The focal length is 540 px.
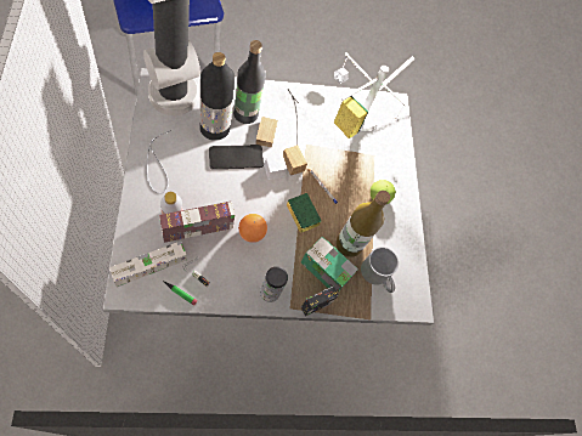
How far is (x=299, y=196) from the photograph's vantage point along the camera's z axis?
1463 millimetres

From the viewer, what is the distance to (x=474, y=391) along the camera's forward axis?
2.25m

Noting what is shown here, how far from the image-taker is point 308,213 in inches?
56.96

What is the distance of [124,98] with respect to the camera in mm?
2543

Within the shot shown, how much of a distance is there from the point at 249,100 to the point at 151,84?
0.31m

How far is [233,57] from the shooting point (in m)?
2.74

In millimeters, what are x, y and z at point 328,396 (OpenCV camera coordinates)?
(147, 701, 2153)

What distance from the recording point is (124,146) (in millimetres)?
2444

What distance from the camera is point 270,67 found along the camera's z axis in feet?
9.04

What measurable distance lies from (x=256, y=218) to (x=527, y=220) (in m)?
1.76

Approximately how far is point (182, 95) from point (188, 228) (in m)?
0.42

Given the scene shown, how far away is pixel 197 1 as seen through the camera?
2.26m

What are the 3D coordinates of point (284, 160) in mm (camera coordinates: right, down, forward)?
(-18, -164, 1527)

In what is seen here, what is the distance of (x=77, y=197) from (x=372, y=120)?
0.89 m

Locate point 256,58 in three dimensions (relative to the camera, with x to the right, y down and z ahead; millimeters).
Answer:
(-87, -404, 1340)

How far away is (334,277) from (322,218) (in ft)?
0.68

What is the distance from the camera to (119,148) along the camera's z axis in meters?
2.44
